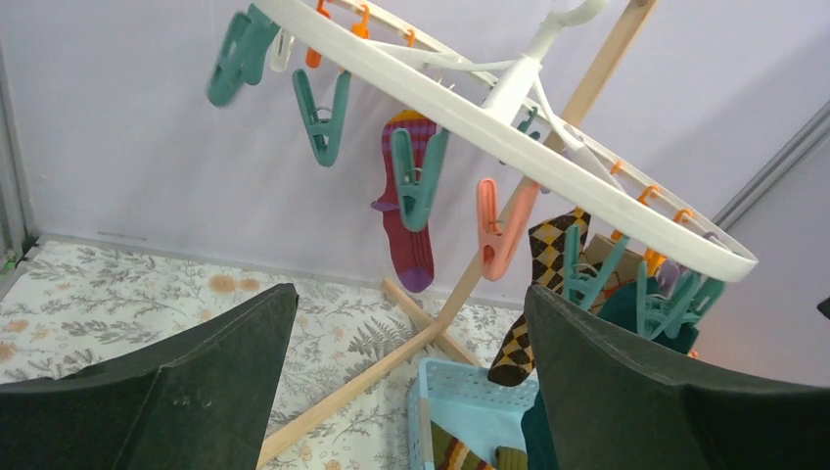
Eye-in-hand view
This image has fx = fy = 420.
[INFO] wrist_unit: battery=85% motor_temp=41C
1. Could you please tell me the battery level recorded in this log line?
85%
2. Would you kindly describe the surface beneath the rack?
It is a pale surface with a speckled, floral-looking pattern, set against a plain light wall.
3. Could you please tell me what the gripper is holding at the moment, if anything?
Nothing that can be seen
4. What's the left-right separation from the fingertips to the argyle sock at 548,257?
right: 15.9 cm
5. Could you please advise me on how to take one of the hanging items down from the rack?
Squeeze the clip open and support the fabric before drawing it away, rather than tugging on it.
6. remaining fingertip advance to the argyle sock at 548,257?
around 22.6 cm
